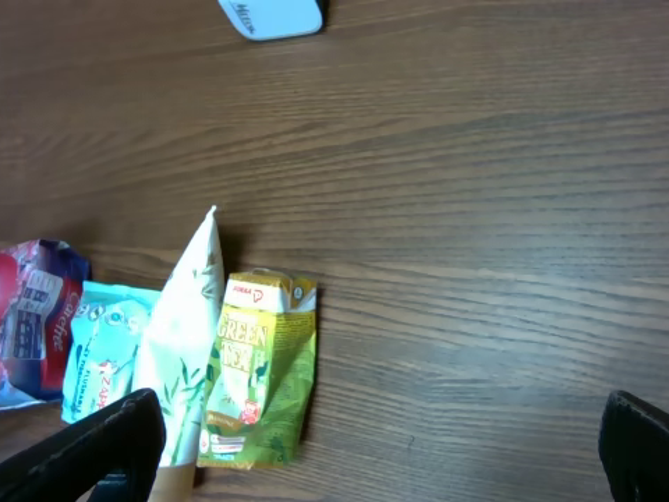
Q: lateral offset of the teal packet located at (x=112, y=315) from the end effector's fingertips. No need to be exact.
left by 22 cm
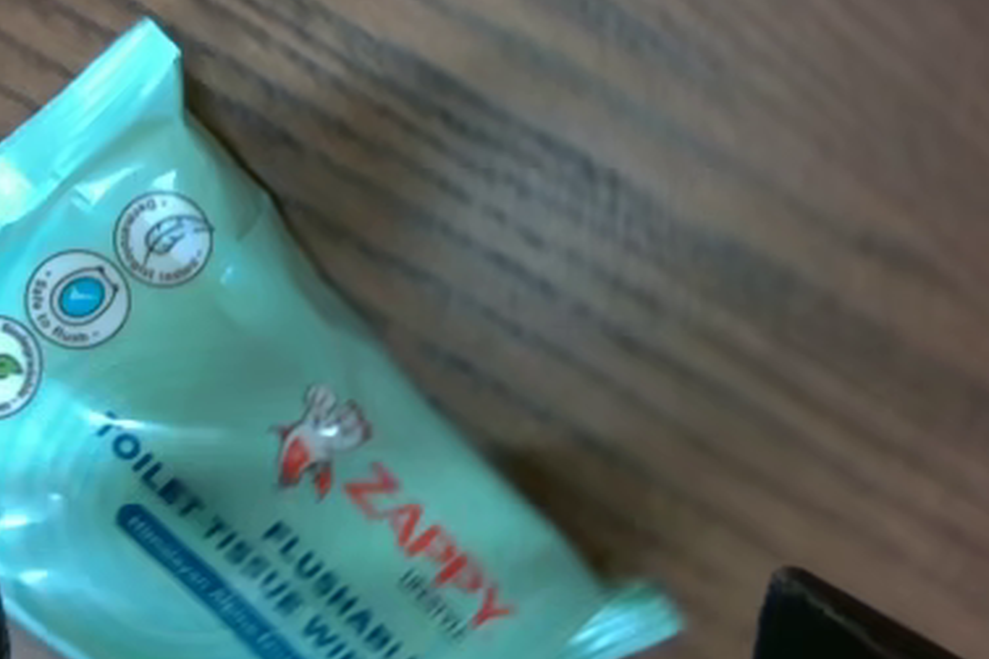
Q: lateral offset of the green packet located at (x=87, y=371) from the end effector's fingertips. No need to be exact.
left by 4 cm
